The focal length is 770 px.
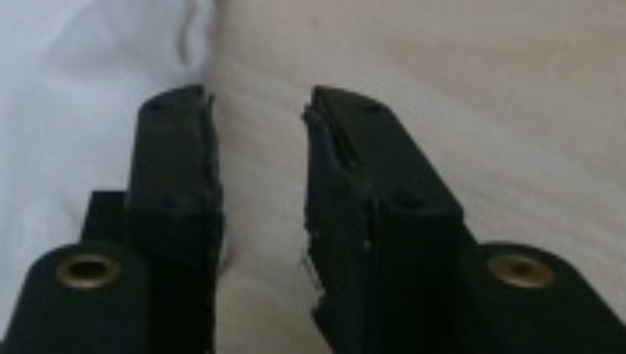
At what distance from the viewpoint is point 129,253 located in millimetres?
70

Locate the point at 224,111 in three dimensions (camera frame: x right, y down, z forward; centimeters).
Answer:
(-1.6, -1.2, 14.0)

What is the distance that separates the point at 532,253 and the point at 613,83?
3.16 inches

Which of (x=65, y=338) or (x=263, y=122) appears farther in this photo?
(x=263, y=122)

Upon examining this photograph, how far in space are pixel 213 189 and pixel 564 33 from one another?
0.312ft

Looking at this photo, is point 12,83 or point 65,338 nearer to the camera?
point 65,338

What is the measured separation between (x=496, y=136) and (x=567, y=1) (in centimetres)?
3.3

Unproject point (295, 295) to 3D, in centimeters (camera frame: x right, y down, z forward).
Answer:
(-0.3, 1.9, 12.9)

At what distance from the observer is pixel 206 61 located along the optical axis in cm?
14.0

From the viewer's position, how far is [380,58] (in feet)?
0.48

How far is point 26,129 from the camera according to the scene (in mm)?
128

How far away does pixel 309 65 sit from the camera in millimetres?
147

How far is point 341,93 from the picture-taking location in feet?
0.32

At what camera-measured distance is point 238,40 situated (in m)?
0.15

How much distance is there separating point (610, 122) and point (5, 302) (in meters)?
0.11

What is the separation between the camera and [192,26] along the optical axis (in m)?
0.14

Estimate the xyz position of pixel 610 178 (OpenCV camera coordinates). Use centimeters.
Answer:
(4.9, 0.0, 13.9)

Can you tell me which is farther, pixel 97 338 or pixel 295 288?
pixel 295 288

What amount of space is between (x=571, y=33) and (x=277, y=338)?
79 mm

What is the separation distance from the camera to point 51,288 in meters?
0.07
